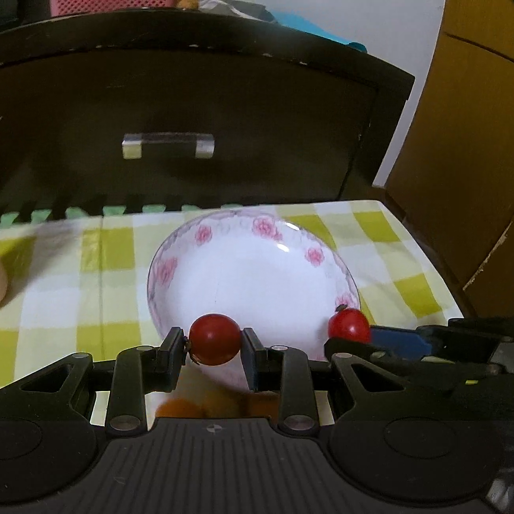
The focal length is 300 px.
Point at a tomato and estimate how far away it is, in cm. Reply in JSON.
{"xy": [214, 339], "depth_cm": 13.9}
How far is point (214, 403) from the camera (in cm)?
18.1
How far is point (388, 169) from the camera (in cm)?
79.1
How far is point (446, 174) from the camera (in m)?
0.573
